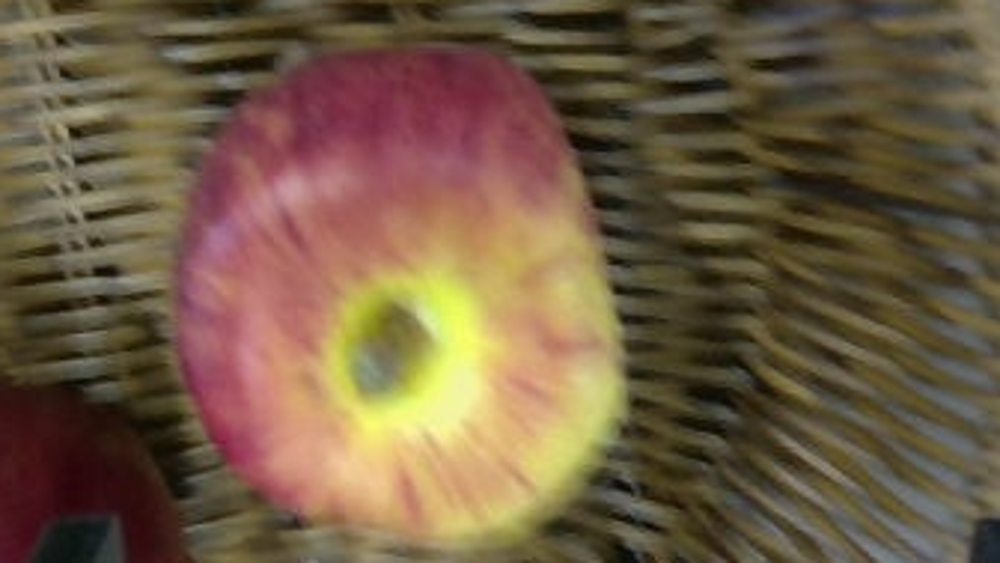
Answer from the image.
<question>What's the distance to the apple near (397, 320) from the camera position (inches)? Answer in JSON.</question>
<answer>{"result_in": 7.2}</answer>
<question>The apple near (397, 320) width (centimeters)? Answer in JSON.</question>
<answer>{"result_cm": 5.9}</answer>
